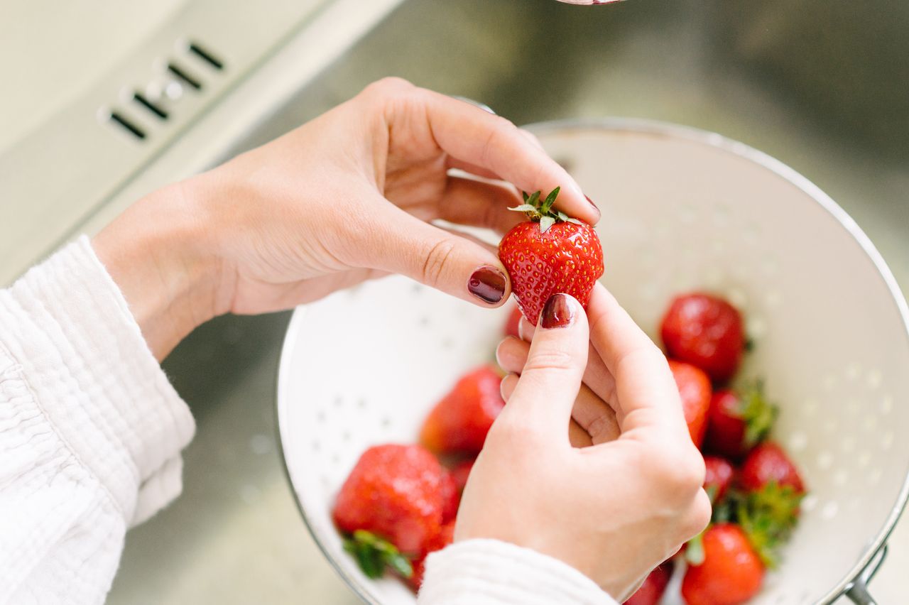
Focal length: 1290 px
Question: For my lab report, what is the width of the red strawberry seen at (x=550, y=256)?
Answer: Around 3.6 cm, I'd say.

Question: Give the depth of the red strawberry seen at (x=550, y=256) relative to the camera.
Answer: The depth is 44.9 cm.

